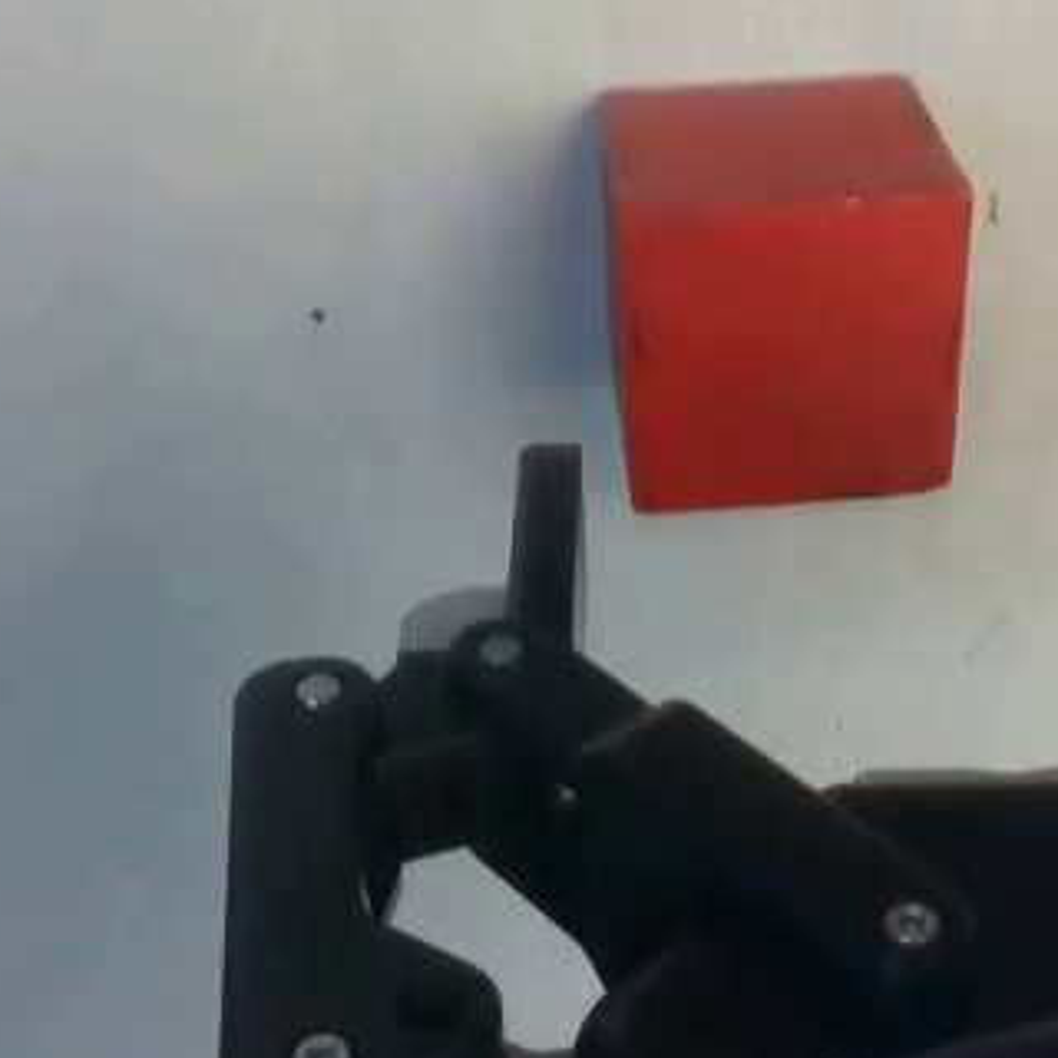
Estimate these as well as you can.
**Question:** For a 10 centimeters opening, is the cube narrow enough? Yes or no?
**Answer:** Yes.

